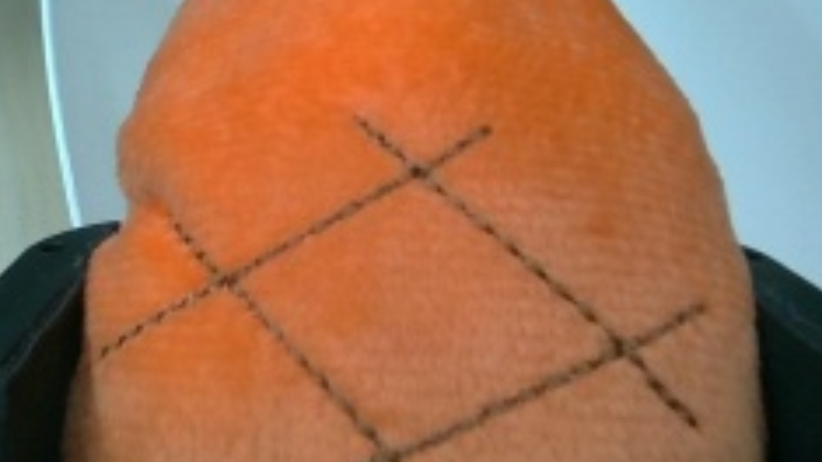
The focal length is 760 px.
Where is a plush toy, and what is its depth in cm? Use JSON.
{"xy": [411, 432], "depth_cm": 6.0}
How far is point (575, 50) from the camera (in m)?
0.071
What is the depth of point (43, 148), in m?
0.347
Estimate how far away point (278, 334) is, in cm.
6.4
